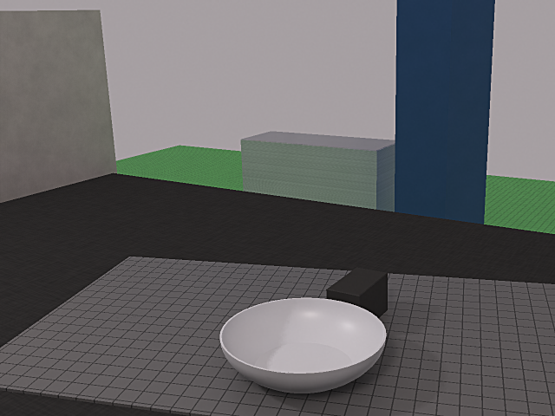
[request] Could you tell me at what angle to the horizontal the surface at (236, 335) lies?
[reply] Approximately 56°.
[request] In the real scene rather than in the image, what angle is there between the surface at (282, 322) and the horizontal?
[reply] Approximately 47°.
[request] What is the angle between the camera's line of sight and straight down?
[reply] Approximately 74°.
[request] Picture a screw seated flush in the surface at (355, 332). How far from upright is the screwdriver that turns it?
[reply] Approximately 46°.
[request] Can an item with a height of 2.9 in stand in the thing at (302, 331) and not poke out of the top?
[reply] No.
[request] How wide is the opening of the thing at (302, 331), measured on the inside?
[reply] Approximately 5.9 in.
